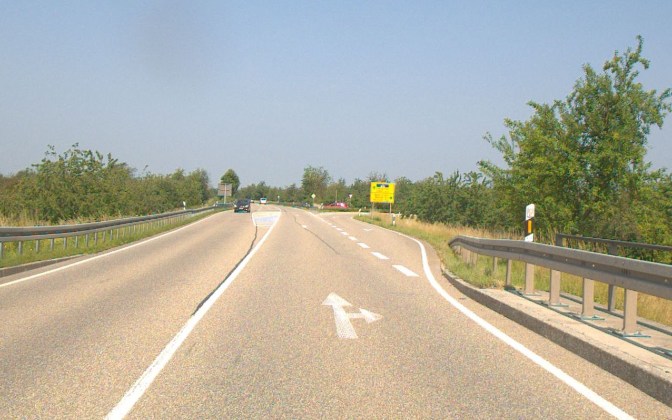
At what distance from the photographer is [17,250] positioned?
2048 cm

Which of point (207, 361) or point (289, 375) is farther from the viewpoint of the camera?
point (207, 361)

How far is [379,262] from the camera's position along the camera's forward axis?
21355mm

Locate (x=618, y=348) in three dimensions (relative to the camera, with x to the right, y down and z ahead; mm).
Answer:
(2677, 1253, 8131)

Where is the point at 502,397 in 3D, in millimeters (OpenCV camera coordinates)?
(1321, 1420, 6794)

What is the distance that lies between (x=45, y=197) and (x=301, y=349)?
4896 cm

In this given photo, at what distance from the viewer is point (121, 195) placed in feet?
215

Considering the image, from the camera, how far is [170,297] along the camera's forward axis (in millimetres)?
12694

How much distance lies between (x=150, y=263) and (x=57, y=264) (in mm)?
2043

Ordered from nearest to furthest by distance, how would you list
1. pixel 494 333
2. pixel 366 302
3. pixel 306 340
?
pixel 306 340 < pixel 494 333 < pixel 366 302

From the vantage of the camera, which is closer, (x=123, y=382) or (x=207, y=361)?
(x=123, y=382)

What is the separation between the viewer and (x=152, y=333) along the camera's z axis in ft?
30.4

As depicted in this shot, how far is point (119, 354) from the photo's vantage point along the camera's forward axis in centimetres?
807

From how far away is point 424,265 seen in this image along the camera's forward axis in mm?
20427

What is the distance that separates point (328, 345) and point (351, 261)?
490 inches

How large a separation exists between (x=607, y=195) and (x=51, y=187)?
41813 mm

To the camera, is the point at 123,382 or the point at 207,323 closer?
the point at 123,382

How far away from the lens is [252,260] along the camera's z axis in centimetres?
2044

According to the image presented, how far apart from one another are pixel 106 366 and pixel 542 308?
5918 millimetres

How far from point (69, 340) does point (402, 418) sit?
4225mm

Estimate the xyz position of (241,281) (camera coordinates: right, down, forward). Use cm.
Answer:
(-170, 123, 1534)

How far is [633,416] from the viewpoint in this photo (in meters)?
6.28

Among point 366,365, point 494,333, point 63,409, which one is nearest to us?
point 63,409
